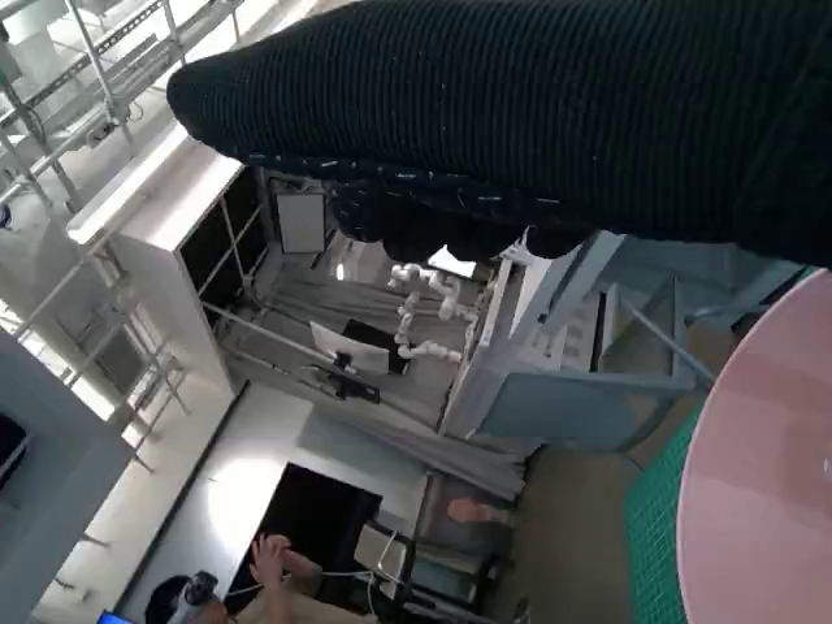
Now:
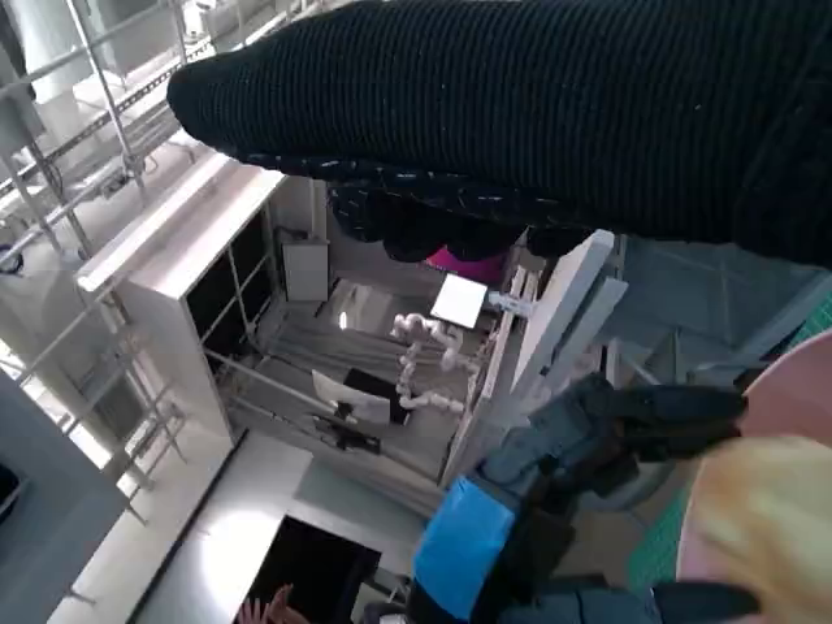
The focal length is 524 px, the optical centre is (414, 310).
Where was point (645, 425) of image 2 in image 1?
moved
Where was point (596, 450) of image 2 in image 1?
moved
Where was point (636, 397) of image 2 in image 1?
moved
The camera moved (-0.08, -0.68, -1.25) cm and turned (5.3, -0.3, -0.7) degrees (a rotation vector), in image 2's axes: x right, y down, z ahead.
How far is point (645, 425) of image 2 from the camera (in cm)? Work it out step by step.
Same point in image 1: it moved, so can't triangulate
Depth by eye ≈ 20.0 cm
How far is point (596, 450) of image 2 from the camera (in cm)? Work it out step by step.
Same point in image 1: it moved, so can't triangulate
Depth by eye ≈ 19.4 cm
